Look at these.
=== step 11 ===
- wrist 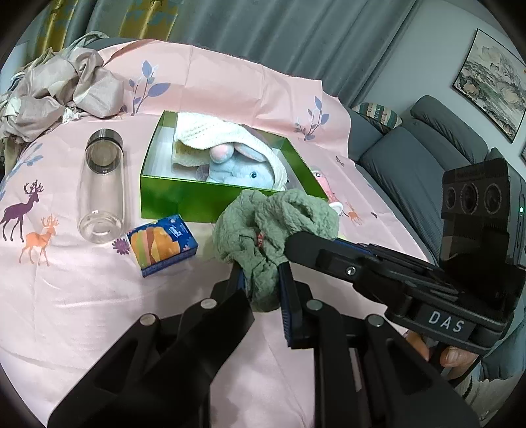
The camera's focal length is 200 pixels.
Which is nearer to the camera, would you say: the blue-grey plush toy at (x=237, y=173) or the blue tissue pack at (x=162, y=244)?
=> The blue tissue pack is the nearer one.
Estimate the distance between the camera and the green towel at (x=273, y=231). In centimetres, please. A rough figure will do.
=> 12 cm.
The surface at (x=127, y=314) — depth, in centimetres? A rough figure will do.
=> I'd say 14 cm.
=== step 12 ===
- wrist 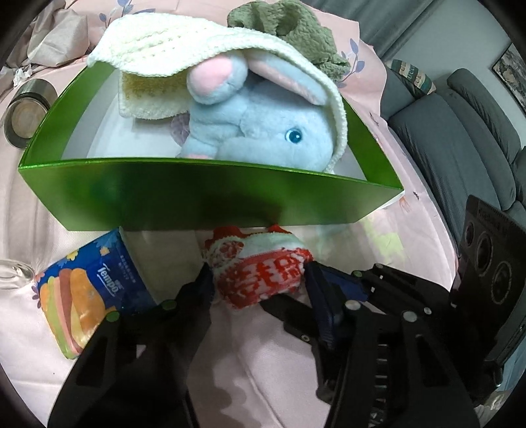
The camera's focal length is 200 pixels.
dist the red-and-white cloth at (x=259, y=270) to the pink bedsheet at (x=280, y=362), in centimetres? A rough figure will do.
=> Estimated: 7 cm.
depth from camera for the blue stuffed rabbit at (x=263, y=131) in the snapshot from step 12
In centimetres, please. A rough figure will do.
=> Estimated at 9 cm.
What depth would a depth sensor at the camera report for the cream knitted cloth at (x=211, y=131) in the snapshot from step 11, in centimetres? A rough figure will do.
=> About 24 cm.
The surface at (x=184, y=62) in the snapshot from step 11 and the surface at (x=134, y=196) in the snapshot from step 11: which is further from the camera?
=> The surface at (x=184, y=62) in the snapshot from step 11, I'd say.
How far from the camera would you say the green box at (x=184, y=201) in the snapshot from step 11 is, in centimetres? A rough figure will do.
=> The green box at (x=184, y=201) in the snapshot from step 11 sits about 23 cm away.
